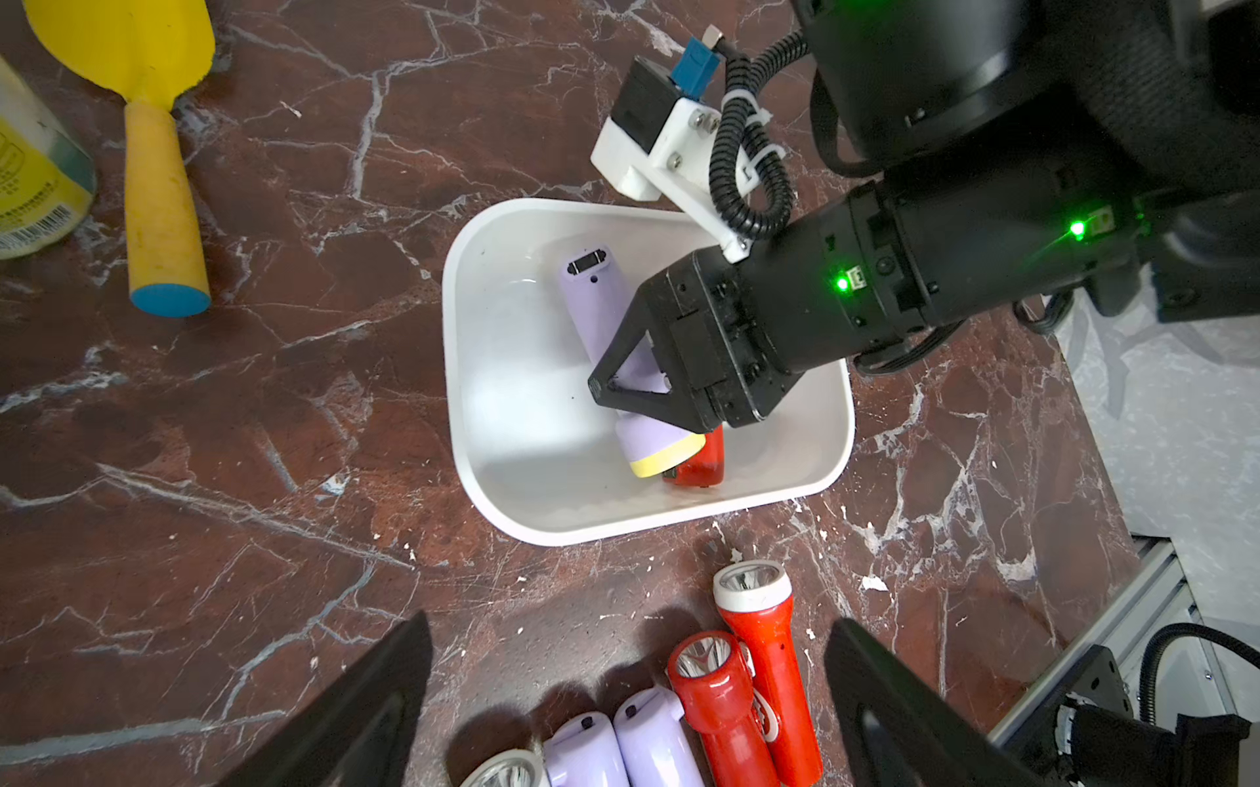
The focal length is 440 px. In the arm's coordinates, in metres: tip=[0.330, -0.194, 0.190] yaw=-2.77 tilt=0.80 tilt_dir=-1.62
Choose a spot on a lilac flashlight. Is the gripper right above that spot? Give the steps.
Lilac flashlight: at (596, 300)
Where the gripper would land: (509, 560)
Gap right in the image ≈ 0.028 m
Gap up in the image ≈ 0.127 m
Image right, in the arm's axes = (cos(yaw), sin(yaw)) = (cos(-2.77), sin(-2.77)) = (-0.932, -0.363)
Image up, in the arm's axes = (-sin(yaw), cos(yaw)) = (0.363, -0.932)
Move = gap right × image right + gap up × image up = 0.028 × (-0.932, -0.363) + 0.127 × (0.363, -0.932) = (0.020, -0.129) m
Target = tip + move = (0.330, -0.194) + (0.020, -0.129) = (0.350, -0.323) m
Distance to move = √(0.020² + (-0.129)²) = 0.131 m
Lined up (within 0.02 m)? 0.131 ≥ 0.02, so no
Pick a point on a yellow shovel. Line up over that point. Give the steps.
Yellow shovel: at (146, 136)
Where the gripper would land: (509, 560)
Gap right in the image ≈ -0.183 m
Gap up in the image ≈ 0.187 m
Image right, in the arm's axes = (cos(yaw), sin(yaw)) = (cos(-2.77), sin(-2.77)) = (-0.932, -0.363)
Image up, in the arm's axes = (-sin(yaw), cos(yaw)) = (0.363, -0.932)
Move = gap right × image right + gap up × image up = -0.183 × (-0.932, -0.363) + 0.187 × (0.363, -0.932) = (0.238, -0.108) m
Target = tip + move = (0.330, -0.194) + (0.238, -0.108) = (0.568, -0.302) m
Distance to move = √(0.238² + (-0.108)²) = 0.261 m
Lined up before moving (within 0.02 m)? 0.261 ≥ 0.02, so no
